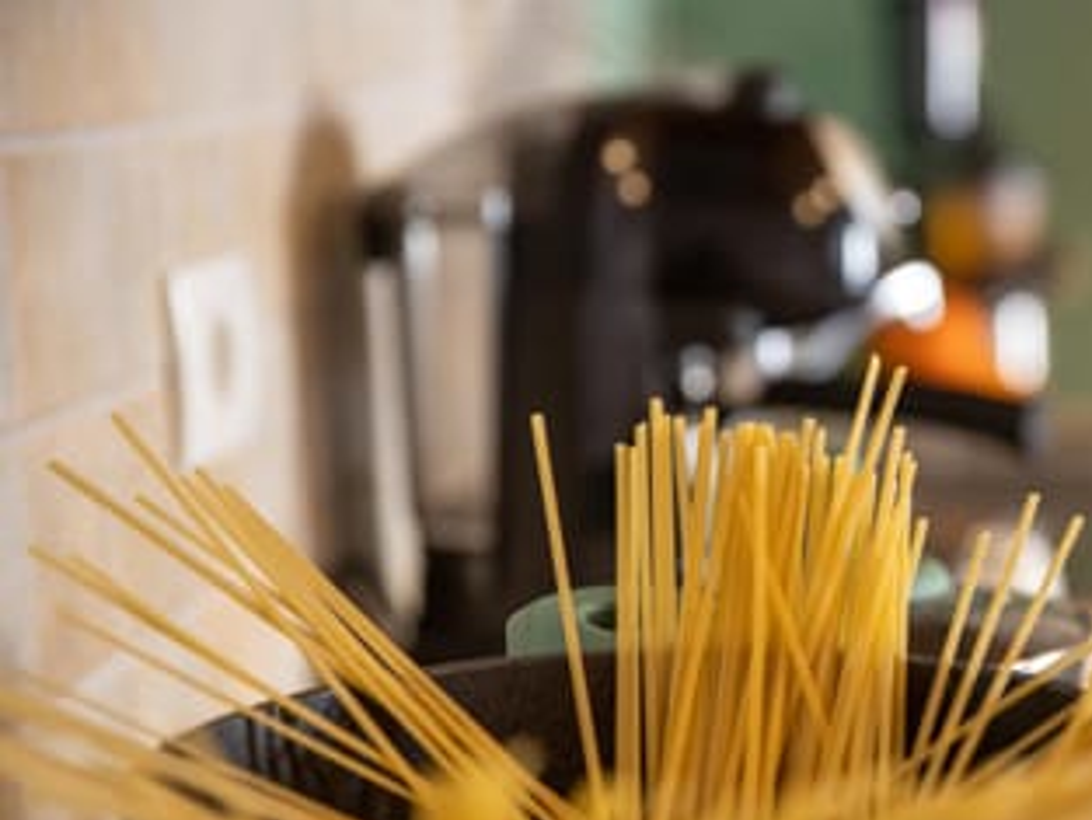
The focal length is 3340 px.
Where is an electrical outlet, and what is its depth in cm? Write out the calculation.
Location: (214, 357)
Opposite edges: (214, 458), (218, 256)
Size in pixels = √((218 - 214)² + (458 - 256)²) = 202 px
True size ≈ 7.7 cm
Distance = focal length · true size / size in pixels = 3340 · 7.7 / 202 = 127.3 cm
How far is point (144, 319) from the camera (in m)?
1.208
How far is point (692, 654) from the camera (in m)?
0.951
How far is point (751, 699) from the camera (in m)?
0.937
